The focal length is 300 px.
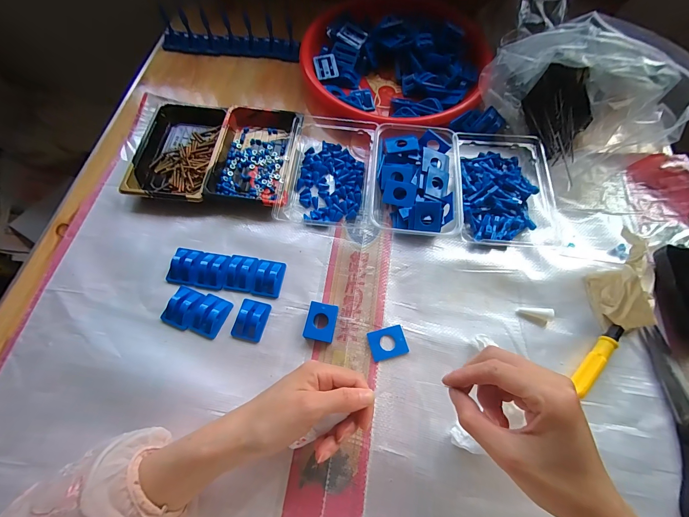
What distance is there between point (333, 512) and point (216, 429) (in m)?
0.141

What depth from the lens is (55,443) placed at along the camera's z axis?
301 mm

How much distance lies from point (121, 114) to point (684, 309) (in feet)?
2.621

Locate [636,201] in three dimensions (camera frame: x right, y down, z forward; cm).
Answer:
(40.8, -8.0, 42.5)

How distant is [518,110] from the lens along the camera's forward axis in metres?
0.438

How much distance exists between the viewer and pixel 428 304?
1.189 feet

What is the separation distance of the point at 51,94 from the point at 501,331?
1357mm

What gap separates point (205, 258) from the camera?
1.224 ft

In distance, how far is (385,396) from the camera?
0.322 meters

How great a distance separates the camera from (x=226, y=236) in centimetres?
39.4

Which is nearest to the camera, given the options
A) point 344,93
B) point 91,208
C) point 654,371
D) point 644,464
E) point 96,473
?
point 96,473

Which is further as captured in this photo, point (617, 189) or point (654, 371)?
point (617, 189)

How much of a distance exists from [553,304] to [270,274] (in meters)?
0.336

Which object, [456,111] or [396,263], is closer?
[396,263]

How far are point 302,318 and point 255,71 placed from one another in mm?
440

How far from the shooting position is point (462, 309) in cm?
36.2

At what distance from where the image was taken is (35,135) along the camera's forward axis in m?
0.918

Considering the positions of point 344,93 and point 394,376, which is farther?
point 344,93

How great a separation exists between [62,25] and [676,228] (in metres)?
1.531

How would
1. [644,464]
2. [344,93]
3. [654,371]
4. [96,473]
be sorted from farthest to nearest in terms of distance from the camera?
[344,93]
[654,371]
[644,464]
[96,473]

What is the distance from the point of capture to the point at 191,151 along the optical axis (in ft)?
1.447

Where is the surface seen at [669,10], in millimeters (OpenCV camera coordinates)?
(975, -744, 914)

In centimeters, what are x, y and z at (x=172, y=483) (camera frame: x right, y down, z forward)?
(-13.4, 17.6, 23.8)
